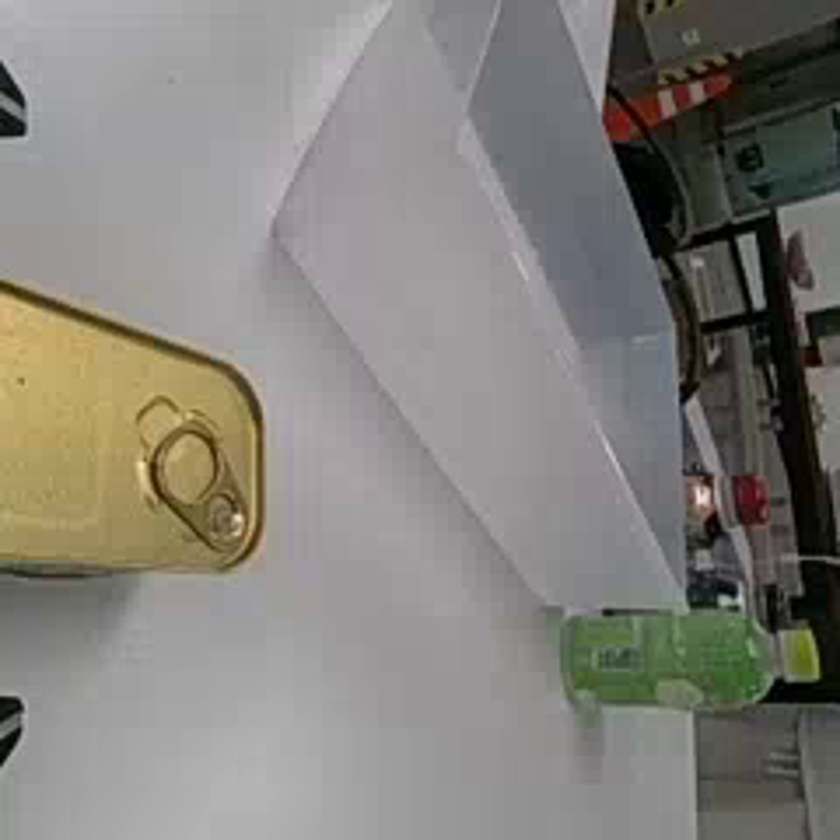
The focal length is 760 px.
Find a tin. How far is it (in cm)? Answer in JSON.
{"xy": [64, 428], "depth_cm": 15.7}
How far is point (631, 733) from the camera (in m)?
0.614
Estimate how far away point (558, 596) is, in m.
0.488
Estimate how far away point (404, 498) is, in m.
0.371
